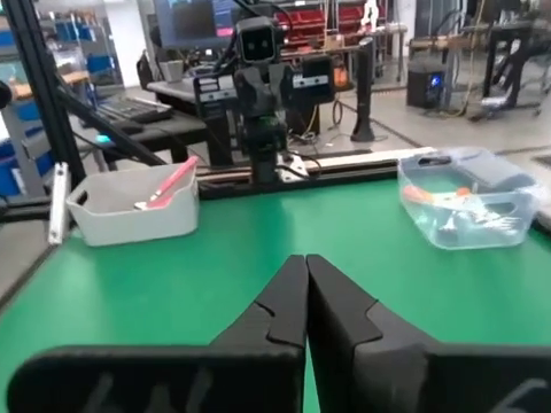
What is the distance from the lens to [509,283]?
1.420 ft

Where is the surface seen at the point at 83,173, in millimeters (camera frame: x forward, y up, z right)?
(712, 64, -375)

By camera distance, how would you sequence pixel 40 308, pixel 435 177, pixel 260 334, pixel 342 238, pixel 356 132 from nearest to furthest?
pixel 260 334 → pixel 40 308 → pixel 342 238 → pixel 435 177 → pixel 356 132

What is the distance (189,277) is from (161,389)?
1.551 feet

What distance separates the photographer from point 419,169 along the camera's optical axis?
0.650 m

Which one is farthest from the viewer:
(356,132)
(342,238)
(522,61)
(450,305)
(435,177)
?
(522,61)

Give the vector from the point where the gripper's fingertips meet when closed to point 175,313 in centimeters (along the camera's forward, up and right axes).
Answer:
(31.8, -10.5, -12.3)

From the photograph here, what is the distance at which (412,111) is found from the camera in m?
4.584

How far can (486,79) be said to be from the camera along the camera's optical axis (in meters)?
4.335

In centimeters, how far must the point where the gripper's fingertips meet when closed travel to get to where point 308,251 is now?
42.0

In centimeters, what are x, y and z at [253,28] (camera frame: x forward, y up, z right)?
(47.2, 22.6, -2.9)

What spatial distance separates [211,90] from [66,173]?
1.177 ft

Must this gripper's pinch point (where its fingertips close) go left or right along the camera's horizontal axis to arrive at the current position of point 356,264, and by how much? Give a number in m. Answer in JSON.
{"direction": "right", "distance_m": 0.098}

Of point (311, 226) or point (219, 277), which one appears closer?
point (219, 277)

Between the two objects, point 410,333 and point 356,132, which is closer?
point 410,333

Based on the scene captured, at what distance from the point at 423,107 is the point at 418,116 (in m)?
0.156

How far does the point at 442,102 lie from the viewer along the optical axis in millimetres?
4434

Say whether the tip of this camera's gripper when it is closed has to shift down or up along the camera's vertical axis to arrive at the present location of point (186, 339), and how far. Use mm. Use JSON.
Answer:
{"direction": "down", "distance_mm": 121}

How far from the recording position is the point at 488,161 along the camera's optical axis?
0.611 metres

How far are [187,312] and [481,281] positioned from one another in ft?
1.124

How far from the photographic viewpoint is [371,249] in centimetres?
51.9

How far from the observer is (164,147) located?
144.8 cm

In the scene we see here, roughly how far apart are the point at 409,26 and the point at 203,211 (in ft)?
15.254

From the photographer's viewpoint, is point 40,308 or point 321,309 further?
point 40,308

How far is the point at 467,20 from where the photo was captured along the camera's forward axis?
420.4cm

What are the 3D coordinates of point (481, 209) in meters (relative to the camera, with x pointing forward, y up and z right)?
(0.466, -0.004, 0.254)

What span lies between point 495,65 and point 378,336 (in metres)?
5.195
